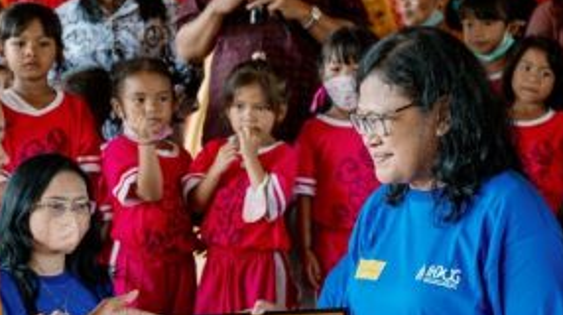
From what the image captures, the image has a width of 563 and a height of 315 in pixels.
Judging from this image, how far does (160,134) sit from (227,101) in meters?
0.23

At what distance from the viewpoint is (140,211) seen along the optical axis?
13.2 feet

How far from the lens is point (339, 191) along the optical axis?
13.5 ft

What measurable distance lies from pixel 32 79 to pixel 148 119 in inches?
17.5

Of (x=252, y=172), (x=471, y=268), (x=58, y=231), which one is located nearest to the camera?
(x=471, y=268)

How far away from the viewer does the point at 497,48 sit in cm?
473

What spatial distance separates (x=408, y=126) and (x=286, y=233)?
2.14m

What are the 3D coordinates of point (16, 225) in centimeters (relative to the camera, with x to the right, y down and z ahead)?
(-64, 16, 322)

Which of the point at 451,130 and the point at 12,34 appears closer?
the point at 451,130

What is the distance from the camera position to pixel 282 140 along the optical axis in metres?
4.26

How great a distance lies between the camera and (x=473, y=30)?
184 inches

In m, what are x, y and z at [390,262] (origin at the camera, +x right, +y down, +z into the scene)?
(0.17, 0.16, 2.03)

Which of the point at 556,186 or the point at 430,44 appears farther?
the point at 556,186

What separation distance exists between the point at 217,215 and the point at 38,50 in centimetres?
76

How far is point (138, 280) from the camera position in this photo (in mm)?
4001

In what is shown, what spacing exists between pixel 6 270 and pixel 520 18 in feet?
8.22

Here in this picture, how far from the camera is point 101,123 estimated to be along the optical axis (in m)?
4.52

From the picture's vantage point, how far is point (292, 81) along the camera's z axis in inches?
168

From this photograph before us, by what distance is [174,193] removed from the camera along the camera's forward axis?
4080mm

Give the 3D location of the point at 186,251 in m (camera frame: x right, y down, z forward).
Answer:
(-0.29, 0.29, 4.09)

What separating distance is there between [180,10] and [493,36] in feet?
3.64

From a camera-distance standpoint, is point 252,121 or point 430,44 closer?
point 430,44

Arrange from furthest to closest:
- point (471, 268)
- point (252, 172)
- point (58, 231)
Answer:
point (252, 172) → point (58, 231) → point (471, 268)
